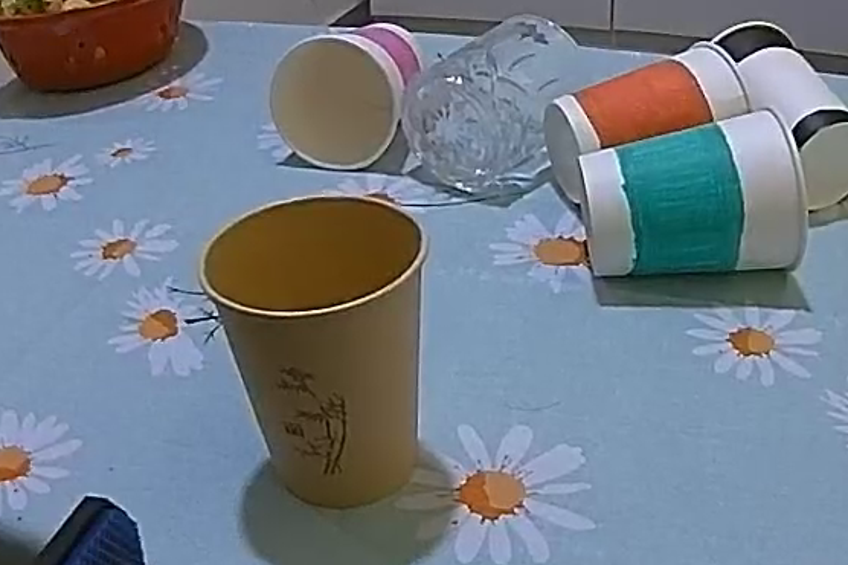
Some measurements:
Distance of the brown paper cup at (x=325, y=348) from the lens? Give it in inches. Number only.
10.3
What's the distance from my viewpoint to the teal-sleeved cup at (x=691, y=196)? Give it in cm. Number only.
38.4
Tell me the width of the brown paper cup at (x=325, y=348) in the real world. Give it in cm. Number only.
5.7
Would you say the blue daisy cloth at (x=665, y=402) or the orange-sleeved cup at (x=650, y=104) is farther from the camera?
orange-sleeved cup
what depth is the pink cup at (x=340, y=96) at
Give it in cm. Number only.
49.5
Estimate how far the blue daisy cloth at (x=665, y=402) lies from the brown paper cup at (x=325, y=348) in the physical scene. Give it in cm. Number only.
14.5
